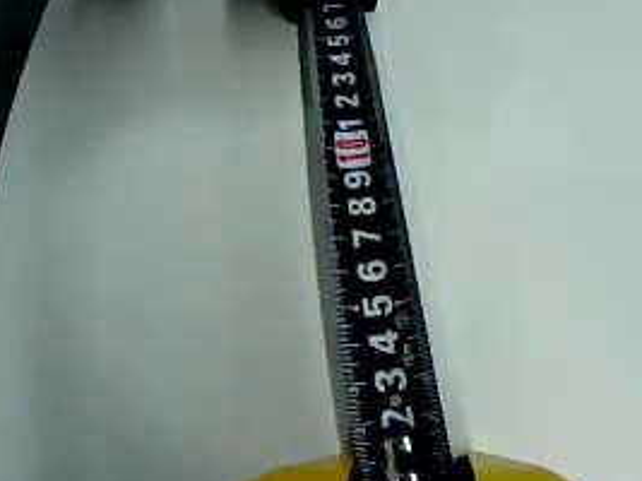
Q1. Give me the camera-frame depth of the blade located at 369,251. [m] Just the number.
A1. 0.137

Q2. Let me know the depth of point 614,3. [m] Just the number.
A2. 0.179

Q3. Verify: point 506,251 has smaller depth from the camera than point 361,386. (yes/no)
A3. no

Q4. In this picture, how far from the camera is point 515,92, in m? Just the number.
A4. 0.166

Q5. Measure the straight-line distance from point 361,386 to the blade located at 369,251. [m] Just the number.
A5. 0.036

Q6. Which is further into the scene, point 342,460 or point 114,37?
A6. point 114,37

